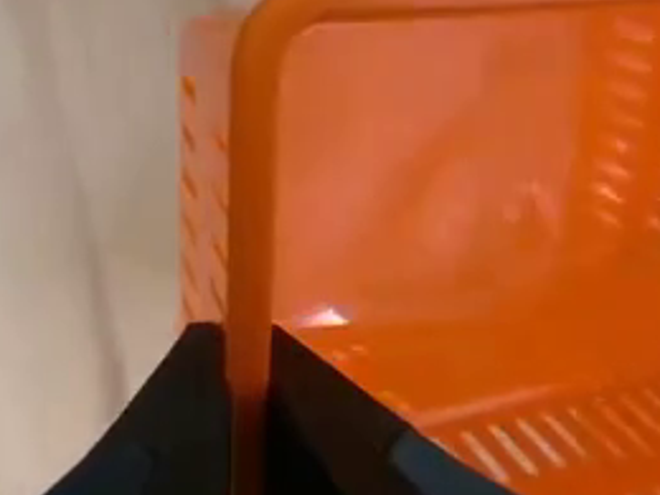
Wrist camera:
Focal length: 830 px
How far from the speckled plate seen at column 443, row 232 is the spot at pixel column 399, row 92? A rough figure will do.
Can't see any speckled plate.
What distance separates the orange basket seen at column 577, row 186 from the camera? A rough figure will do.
24cm.
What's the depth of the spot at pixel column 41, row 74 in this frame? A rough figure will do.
33cm.
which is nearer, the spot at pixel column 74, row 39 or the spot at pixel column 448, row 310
The spot at pixel column 448, row 310.
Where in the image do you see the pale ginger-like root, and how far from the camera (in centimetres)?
Can't see any pale ginger-like root.
